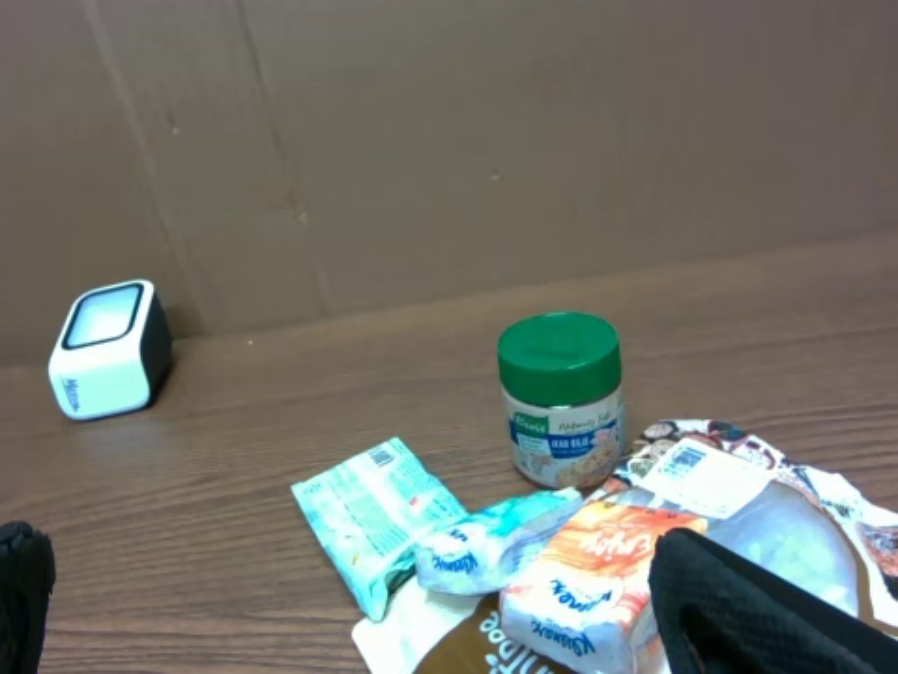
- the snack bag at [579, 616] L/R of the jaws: Right.
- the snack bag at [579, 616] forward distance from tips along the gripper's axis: 0.076 m.
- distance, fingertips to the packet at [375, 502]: 0.257 m.
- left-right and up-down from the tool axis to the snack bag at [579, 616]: 0.073 m right and 0.102 m down.
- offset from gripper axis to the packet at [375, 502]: 0.005 m right and 0.159 m down.
